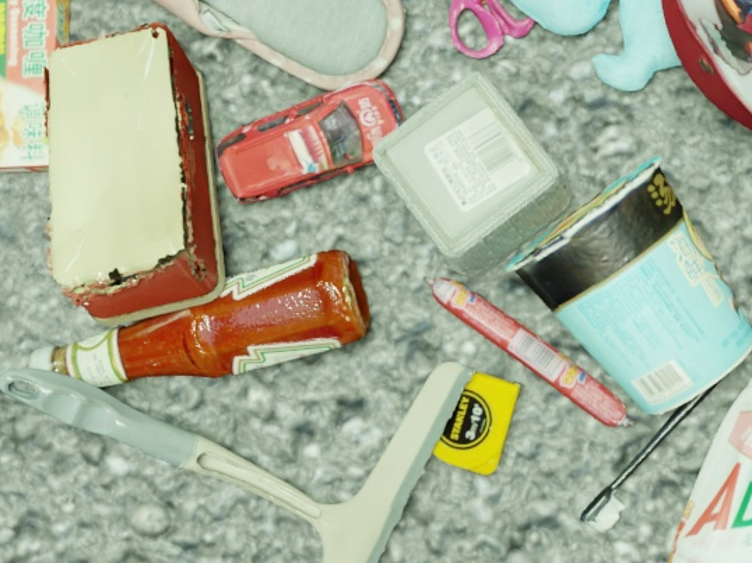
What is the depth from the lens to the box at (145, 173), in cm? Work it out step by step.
Edges: (112, 33), (143, 319)
True size across the view ≈ 17.0 cm
Size in the image = √((143 - 112)² + (319 - 33)²) = 288 px
Focal length ≈ 1280 px
Depth = focal length · true size / size in the image = 1280 · 17.0 / 288 = 75.6 cm
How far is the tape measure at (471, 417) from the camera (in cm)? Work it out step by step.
Edges: (492, 375), (463, 469)
True size across the view ≈ 5.9 cm
Size in the image = √((492 - 463)² + (469 - 375)²) = 98 px
Depth = focal length · true size / size in the image = 1280 · 5.9 / 98 = 77.1 cm
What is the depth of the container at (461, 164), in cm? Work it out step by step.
Edges: (419, 109), (522, 247)
True size across the view ≈ 10.0 cm
Size in the image = √((522 - 419)² + (247 - 109)²) = 172 px
Depth = focal length · true size / size in the image = 1280 · 10.0 / 172 = 74.4 cm
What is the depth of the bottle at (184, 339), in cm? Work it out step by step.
Edges: (29, 365), (357, 268)
True size across the view ≈ 20.7 cm
Size in the image = √((357 - 29)² + (365 - 268)²) = 342 px
Depth = focal length · true size / size in the image = 1280 · 20.7 / 342 = 77.5 cm
